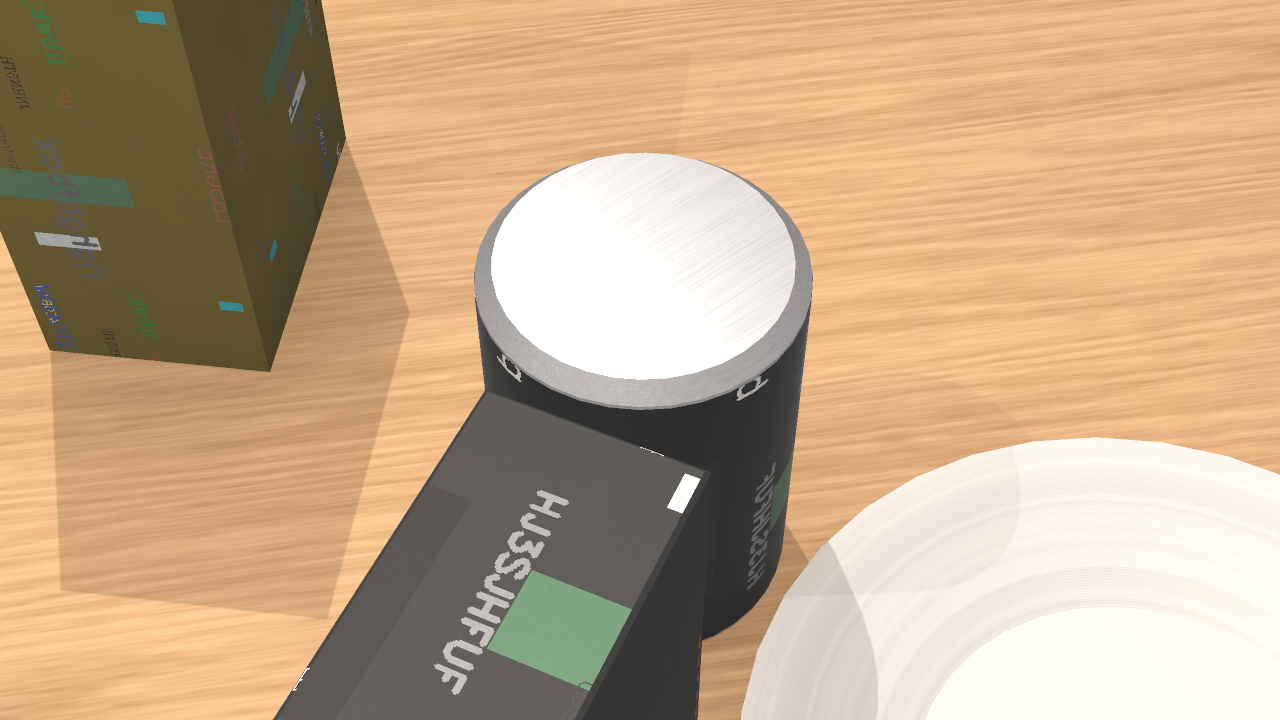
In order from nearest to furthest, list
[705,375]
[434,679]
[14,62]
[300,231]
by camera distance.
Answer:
[434,679] → [705,375] → [14,62] → [300,231]

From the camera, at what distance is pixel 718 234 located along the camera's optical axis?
1.261 feet

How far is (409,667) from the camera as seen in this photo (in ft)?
0.751

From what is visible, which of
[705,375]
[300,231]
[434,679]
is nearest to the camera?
[434,679]

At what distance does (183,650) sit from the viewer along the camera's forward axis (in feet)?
1.457

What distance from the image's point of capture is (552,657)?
0.230 m

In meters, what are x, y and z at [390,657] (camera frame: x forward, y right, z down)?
(0.230, -0.033, 0.039)

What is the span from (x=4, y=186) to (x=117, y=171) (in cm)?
3.4

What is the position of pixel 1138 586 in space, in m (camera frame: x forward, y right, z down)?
(0.449, 0.128, 0.058)

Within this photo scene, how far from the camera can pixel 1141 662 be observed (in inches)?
17.23

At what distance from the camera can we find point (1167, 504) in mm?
454

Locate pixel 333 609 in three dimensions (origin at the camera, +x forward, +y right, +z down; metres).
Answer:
(0.452, -0.079, 0.064)

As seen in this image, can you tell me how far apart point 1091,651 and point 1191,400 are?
3.65 inches

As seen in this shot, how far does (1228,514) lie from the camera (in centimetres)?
45.2

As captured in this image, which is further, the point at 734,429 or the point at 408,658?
the point at 734,429

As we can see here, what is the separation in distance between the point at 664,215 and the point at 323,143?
0.180m

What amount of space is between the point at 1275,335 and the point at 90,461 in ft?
1.111

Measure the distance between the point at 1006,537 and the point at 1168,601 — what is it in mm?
44

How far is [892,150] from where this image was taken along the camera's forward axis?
0.557m

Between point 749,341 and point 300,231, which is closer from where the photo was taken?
point 749,341

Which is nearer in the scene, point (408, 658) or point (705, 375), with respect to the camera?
point (408, 658)

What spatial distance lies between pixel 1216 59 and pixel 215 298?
337 mm

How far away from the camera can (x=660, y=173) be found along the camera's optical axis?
39.6 centimetres
